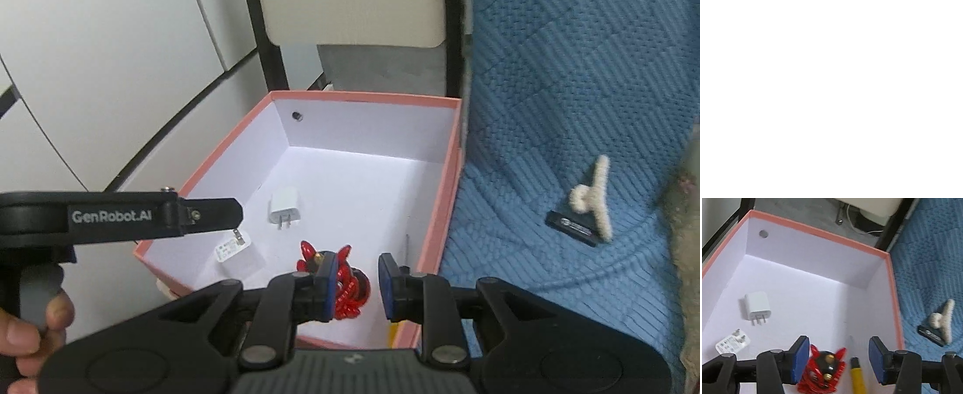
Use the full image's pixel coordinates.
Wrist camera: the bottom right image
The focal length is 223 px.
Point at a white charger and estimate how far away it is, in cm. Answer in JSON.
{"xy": [757, 308], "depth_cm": 38.5}
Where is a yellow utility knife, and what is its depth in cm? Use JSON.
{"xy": [858, 377], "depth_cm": 37.7}
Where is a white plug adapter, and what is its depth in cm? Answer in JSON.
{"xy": [733, 343], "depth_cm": 29.9}
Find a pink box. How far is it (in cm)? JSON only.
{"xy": [892, 293], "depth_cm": 41.0}
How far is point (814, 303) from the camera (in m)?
0.480
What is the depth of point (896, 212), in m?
0.448
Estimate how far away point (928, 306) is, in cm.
57.2
